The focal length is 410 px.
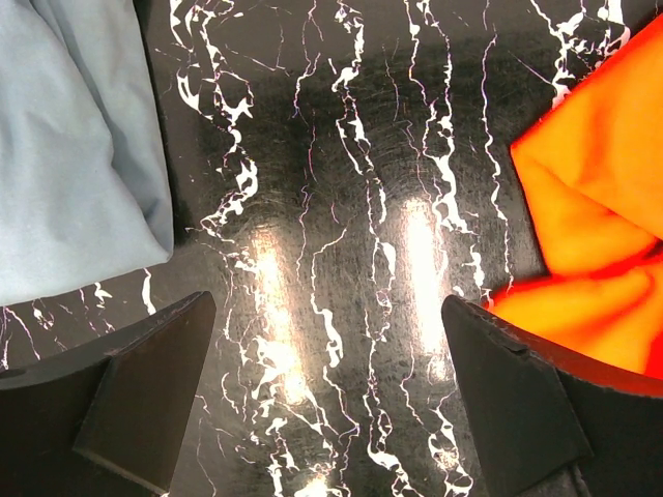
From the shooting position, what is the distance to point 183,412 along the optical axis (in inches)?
4.84

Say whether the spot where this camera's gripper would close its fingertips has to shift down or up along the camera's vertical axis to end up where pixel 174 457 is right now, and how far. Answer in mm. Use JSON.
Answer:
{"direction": "down", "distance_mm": 40}

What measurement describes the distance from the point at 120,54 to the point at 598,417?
0.318 metres

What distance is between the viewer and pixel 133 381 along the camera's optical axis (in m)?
0.092

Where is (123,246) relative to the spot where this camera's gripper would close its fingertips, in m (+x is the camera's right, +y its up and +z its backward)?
(-0.138, 0.023, -0.120)

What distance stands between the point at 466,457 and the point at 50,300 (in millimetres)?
385

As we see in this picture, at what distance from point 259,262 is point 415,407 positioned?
0.611 feet

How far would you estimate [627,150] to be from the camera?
0.265 meters

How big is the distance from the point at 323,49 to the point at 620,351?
32.2cm

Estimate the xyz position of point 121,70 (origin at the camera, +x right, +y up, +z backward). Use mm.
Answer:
(-142, 122, -269)

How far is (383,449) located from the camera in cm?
36.2

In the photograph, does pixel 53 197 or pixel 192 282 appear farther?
pixel 192 282

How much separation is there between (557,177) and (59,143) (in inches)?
13.35

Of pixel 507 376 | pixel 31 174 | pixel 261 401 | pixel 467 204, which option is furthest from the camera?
pixel 261 401

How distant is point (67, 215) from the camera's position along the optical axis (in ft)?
0.842

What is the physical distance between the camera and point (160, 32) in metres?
0.284

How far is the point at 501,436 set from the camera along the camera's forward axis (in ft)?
0.323

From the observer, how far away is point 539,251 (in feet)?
1.063

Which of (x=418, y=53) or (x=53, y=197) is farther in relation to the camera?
(x=418, y=53)

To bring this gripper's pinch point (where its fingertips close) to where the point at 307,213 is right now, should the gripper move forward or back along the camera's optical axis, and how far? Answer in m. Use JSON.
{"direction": "forward", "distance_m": 0.165}

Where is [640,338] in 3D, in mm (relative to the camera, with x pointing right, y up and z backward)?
(238, -66, -308)

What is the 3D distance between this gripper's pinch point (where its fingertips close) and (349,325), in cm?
19.1

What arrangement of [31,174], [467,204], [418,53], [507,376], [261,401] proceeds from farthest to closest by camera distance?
[261,401] → [467,204] → [418,53] → [31,174] → [507,376]

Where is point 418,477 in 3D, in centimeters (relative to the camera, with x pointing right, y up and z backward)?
(7.8, -20.8, -37.0)

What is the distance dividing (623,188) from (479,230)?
98 mm

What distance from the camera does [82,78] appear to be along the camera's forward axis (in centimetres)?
25.5

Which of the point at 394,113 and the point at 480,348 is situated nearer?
the point at 480,348
